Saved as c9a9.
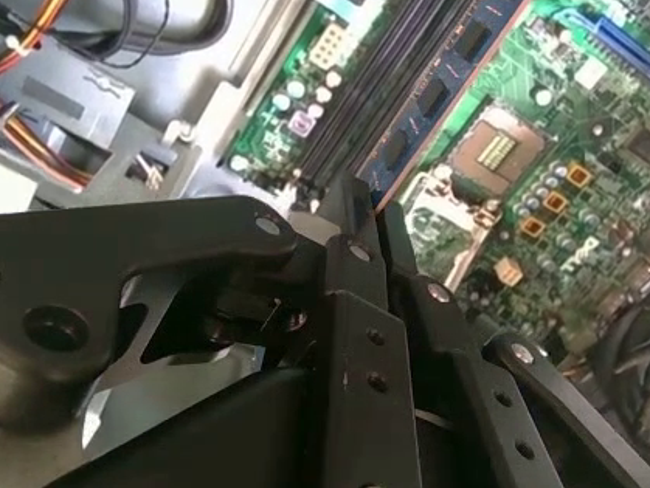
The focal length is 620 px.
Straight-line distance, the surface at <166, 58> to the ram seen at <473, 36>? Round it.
20cm.

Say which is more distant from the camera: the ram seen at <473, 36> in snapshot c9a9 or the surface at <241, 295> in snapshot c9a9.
The ram seen at <473, 36> in snapshot c9a9.

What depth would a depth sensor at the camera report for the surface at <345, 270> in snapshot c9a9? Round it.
11cm.

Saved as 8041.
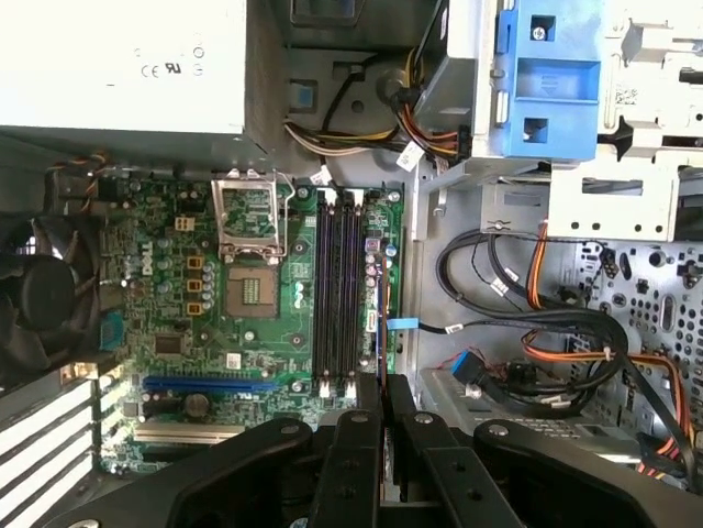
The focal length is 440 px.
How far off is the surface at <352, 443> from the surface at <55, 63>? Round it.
21cm.

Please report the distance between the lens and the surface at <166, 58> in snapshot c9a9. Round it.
31cm.

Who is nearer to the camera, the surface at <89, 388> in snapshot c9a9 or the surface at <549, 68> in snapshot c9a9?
The surface at <89, 388> in snapshot c9a9.

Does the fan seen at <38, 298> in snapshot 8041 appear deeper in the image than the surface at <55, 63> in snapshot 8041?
Yes.

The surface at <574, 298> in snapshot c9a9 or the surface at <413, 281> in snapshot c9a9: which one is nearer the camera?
The surface at <413, 281> in snapshot c9a9.

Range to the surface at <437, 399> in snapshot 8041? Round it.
31cm.

